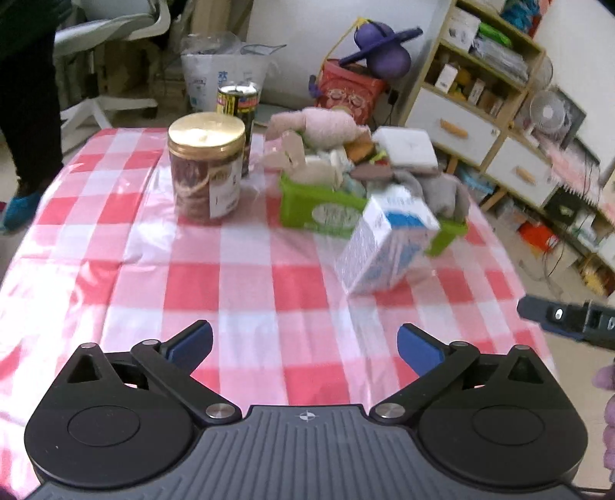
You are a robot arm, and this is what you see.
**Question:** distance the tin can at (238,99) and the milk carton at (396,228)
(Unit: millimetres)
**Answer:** 234mm

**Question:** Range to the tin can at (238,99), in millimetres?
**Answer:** 295mm

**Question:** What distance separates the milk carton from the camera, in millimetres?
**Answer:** 228mm

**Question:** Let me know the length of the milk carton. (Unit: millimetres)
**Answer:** 119mm

